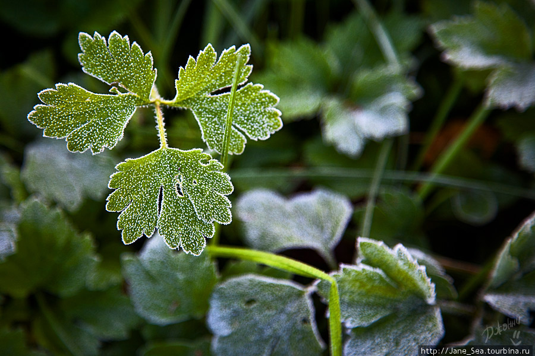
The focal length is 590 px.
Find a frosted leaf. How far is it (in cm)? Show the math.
Location: (177, 193)
Endpoints: (109, 194), (229, 202)
Size in the image = sqrt((229 - 109)^2 + (202 - 194)^2) = 120 px
Physical size: about 2.9 cm
Distance from the camera = focal length * physical size / size in the image = 590 * 2.9 / 120 = 14.3 cm
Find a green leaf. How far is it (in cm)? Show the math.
Location: (92, 107)
Endpoints: (59, 137), (139, 48)
Size in the image = sqrt((139 - 59)^2 + (137 - 48)^2) = 120 px
Physical size: about 3.0 cm
Distance from the camera = focal length * physical size / size in the image = 590 * 3.0 / 120 = 14.8 cm
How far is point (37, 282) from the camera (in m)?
0.19
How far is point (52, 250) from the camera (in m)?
0.19
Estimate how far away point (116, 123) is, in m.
0.15
